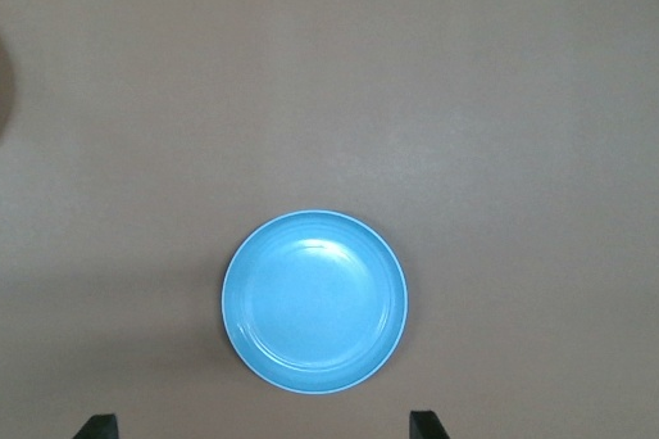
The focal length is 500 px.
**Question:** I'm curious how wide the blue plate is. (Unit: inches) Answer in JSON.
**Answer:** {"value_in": 7.8}

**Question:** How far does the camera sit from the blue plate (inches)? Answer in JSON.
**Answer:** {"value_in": 21.4}

